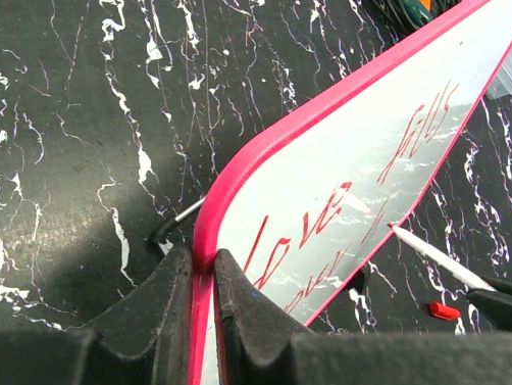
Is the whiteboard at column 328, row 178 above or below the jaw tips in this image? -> above
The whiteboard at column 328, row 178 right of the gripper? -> yes
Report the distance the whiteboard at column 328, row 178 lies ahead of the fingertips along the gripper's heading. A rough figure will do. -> 5 cm
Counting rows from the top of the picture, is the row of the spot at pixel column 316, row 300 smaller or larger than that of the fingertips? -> larger
